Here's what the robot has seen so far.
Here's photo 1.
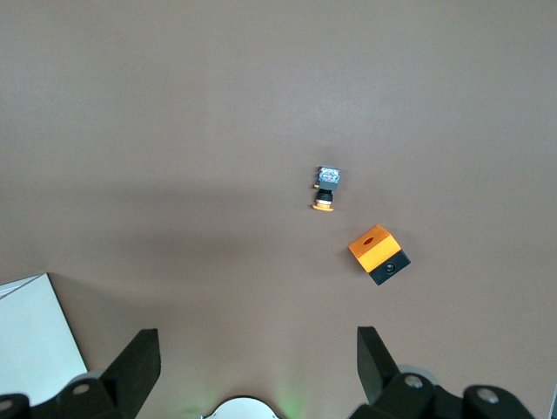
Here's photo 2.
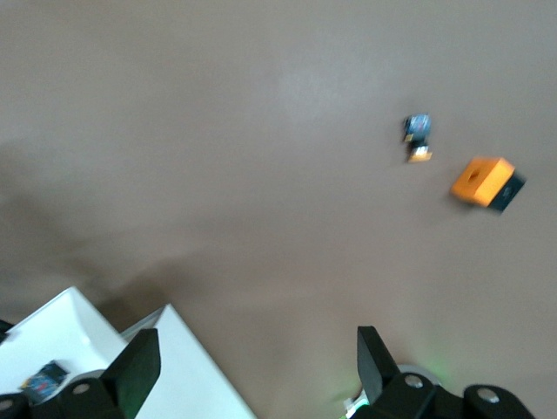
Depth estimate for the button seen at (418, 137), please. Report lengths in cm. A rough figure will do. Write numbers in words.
Sixty centimetres.
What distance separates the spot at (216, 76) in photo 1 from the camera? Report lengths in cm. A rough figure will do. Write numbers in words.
Fifty-eight centimetres.
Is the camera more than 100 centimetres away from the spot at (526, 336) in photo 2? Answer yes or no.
No.
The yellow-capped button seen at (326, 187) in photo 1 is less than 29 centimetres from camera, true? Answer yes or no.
No.
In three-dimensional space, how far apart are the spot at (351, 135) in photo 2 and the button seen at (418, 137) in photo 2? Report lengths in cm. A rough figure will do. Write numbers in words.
Twelve centimetres.
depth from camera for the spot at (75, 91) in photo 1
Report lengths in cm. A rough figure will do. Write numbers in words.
Fifty-eight centimetres.
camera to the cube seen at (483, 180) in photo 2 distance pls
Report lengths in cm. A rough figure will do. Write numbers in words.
Fifty-seven centimetres.
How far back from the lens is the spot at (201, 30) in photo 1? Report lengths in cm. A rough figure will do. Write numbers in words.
Fifty-six centimetres.
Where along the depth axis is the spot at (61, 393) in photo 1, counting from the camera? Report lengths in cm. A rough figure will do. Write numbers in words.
Ten centimetres.
